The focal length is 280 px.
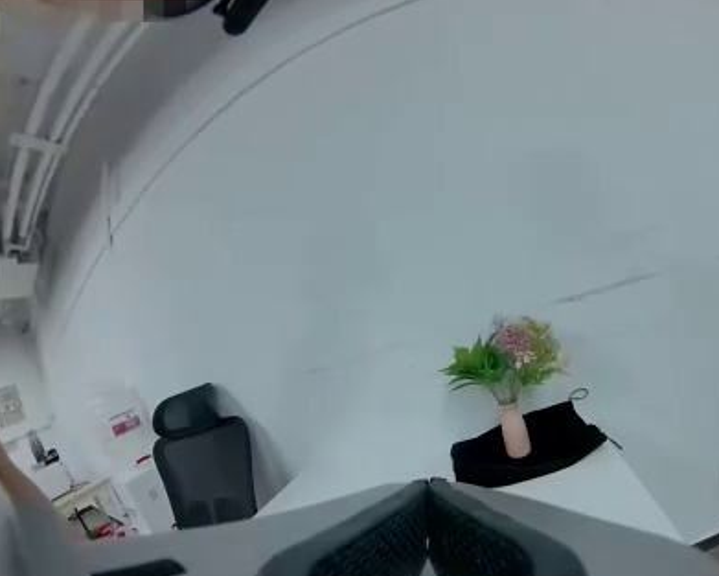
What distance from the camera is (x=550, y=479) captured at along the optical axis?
0.345 metres

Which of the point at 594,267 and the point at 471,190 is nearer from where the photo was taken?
the point at 594,267

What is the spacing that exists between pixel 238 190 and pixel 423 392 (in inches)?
36.16

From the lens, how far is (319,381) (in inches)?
32.44

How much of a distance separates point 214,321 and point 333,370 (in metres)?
0.539

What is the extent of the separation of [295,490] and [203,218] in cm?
101.2

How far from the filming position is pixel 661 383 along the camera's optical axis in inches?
15.85

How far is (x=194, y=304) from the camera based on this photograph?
43.15 inches

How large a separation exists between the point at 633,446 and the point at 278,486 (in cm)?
120.1

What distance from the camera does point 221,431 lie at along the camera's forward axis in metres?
0.924

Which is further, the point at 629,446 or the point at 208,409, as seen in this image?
the point at 208,409

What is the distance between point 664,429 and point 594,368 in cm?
29.2

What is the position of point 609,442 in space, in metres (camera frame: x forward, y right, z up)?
(0.348, 0.485, -0.294)

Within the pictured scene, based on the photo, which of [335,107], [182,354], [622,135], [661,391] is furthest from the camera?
[182,354]

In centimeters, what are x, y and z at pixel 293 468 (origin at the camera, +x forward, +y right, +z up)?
(87.8, -26.5, -62.0)

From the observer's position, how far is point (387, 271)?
2.428ft

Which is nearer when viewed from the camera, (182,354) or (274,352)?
(274,352)

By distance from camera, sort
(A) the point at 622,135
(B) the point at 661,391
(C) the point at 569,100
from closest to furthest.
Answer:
(B) the point at 661,391, (A) the point at 622,135, (C) the point at 569,100

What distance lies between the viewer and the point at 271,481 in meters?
0.925

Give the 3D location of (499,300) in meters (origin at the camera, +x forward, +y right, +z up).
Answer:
(0.610, 0.330, -0.023)

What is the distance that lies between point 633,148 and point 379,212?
27.22 inches

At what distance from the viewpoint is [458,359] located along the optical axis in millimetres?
518

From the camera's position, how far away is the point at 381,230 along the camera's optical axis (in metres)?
0.753
